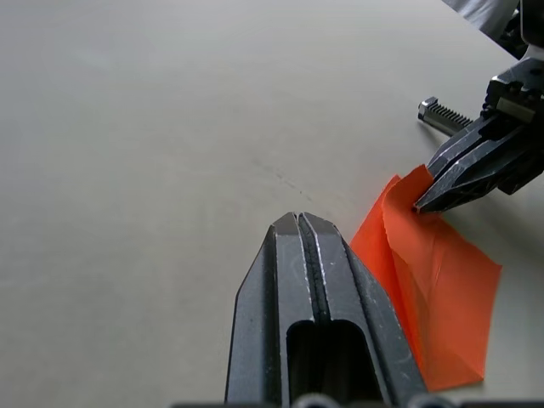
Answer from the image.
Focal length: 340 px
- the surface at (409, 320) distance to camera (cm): 13.6
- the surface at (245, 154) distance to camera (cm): 15.8
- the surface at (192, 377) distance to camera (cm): 9.3
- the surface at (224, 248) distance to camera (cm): 12.3
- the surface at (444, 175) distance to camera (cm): 17.2
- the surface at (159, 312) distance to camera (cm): 10.0
